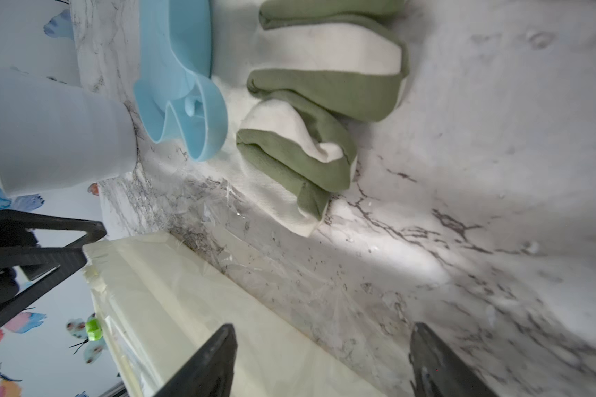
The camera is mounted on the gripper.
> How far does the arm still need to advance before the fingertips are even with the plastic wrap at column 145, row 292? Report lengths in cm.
7.2 cm
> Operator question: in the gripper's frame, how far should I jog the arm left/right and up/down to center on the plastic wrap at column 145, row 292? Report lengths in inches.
Left: 5.3 in, then down: 2.0 in
